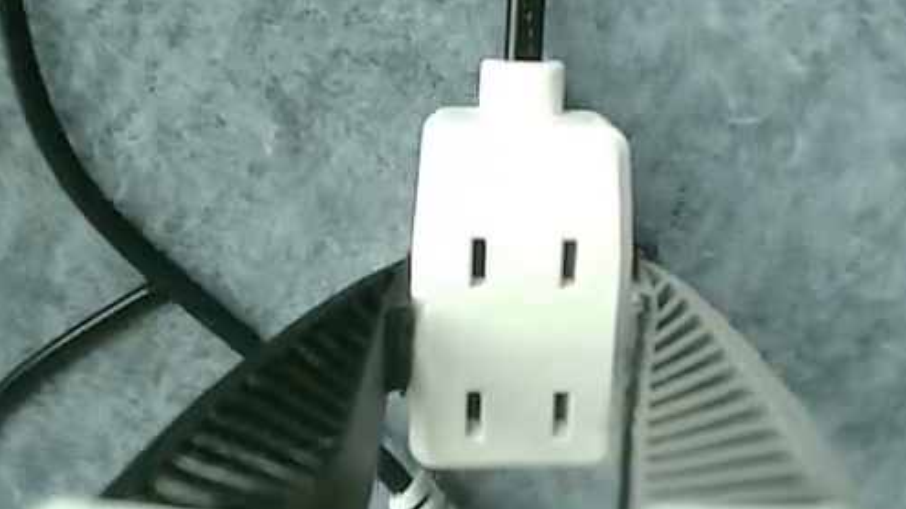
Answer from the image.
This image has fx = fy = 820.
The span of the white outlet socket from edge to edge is 0.030 meters.
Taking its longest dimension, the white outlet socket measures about 0.057 meters.
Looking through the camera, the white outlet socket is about 0.111 meters away.
